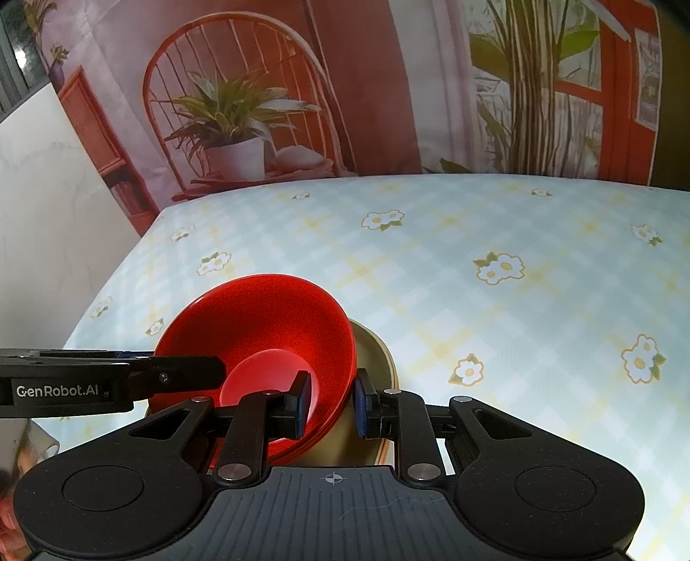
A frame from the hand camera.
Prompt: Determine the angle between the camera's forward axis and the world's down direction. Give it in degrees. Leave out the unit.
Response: 48

